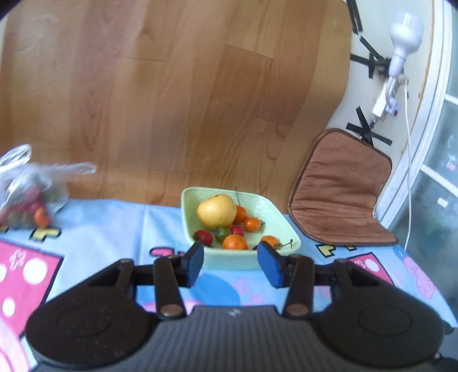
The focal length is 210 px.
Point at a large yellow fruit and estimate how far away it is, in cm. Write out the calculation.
Location: (217, 211)
Edge pixels: (196, 215), (236, 208)
Size in pixels = √((236 - 196)² + (215 - 208)²) = 41 px
True size ≈ 6.6 cm
Depth = focal length · true size / size in pixels = 210 · 6.6 / 41 = 33.8 cm
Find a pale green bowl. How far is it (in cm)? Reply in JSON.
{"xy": [279, 223], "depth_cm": 37.4}
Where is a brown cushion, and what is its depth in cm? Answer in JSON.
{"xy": [342, 189], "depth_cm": 54.5}
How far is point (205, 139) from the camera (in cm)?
39.7
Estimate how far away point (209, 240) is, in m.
0.314
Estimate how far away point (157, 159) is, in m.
0.399
